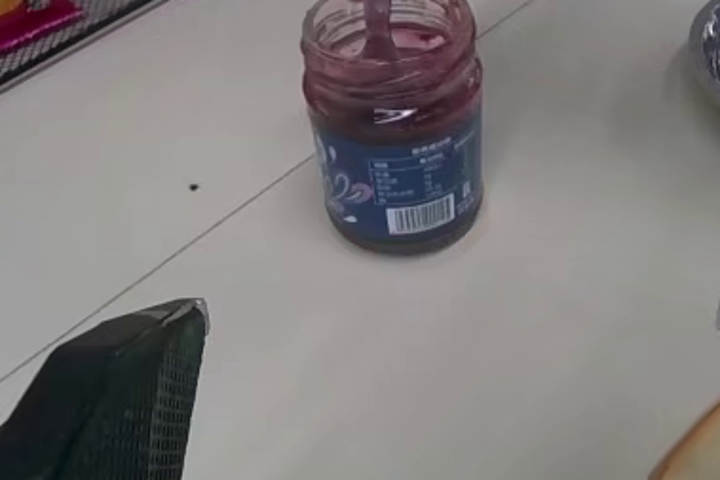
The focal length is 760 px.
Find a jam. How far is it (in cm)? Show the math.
Pixel: (394, 114)
Endpoints: (311, 119), (480, 112)
Size in the image = √((480 - 311)² + (119 - 112)²) = 169 px
True size ≈ 5.3 cm
Distance = focal length × true size / size in the image = 760 × 5.3 / 169 = 23.8 cm
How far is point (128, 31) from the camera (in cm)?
39.3
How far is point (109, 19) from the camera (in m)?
0.393
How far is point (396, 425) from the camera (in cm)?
22.3
